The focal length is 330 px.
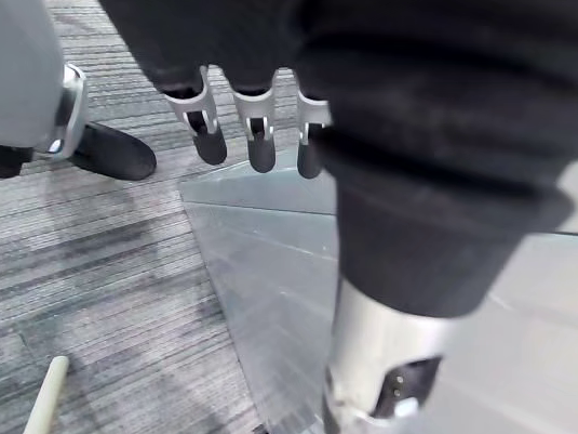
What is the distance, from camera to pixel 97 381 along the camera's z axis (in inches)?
19.89

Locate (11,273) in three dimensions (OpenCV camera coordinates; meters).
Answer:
(-0.383, 0.078, 0.463)

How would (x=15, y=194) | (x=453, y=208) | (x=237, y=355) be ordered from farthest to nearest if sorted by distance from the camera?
(x=237, y=355), (x=15, y=194), (x=453, y=208)

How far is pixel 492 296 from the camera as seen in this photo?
105 millimetres

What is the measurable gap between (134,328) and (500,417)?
53.6cm

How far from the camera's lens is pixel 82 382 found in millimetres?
497

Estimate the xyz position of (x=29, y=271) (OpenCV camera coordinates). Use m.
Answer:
(-0.365, 0.077, 0.472)

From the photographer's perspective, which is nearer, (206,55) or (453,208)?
(453,208)

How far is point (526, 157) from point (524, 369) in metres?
0.096

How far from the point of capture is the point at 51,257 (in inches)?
19.01

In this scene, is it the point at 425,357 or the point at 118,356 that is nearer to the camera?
the point at 425,357

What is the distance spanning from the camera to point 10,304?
461 mm

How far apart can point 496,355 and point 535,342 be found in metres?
0.017

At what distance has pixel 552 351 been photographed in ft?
0.305

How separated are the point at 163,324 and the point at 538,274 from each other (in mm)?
561

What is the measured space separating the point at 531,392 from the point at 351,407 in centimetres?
7.4

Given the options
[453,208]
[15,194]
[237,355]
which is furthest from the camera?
[237,355]

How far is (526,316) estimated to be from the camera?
0.317 ft

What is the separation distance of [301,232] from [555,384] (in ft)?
0.463

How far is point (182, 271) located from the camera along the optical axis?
0.560 m

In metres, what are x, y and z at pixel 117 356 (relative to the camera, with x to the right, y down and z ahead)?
(-0.270, 0.219, 0.517)

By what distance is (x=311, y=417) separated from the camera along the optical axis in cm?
32.9

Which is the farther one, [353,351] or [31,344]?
[31,344]
